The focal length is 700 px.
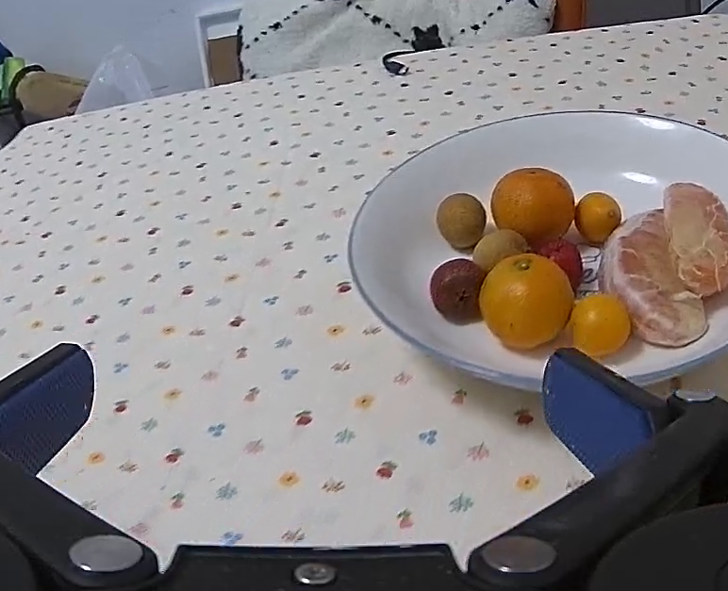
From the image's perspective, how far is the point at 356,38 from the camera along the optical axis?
923 millimetres

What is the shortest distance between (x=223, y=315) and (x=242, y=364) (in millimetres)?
42

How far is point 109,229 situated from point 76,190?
0.283 feet

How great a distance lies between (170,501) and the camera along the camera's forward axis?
265mm

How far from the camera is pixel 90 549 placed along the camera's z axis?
2.32 inches

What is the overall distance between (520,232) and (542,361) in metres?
0.071

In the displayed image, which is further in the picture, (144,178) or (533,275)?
(144,178)

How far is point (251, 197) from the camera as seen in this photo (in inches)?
17.83

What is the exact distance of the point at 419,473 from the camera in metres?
0.259

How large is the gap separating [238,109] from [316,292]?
0.284 meters

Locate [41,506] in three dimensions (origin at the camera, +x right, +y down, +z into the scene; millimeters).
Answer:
(-32, 23, 65)

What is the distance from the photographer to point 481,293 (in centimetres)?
29.3

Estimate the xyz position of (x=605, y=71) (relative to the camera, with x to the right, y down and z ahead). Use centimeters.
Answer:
(19.1, -16.8, 50.5)

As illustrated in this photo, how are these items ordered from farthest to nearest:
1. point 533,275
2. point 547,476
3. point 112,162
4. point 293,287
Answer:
point 112,162 > point 293,287 > point 533,275 > point 547,476

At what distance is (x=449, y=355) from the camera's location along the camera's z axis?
25.4cm

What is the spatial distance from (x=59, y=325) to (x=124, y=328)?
0.046m

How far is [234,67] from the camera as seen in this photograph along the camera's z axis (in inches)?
69.45

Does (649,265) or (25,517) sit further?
(649,265)

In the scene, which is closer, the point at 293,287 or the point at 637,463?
the point at 637,463

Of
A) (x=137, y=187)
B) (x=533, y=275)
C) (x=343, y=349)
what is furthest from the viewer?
(x=137, y=187)

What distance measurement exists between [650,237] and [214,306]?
21.9 cm

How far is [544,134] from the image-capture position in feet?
1.239

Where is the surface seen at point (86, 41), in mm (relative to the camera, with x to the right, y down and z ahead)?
(-799, -716, 1818)
